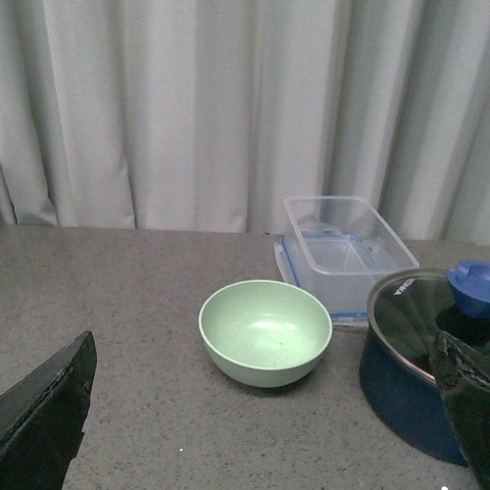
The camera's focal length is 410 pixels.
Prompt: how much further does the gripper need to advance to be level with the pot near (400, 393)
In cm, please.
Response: about 16.0 cm

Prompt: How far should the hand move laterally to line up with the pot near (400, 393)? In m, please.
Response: right: 0.143 m

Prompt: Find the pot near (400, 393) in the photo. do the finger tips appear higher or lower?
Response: higher

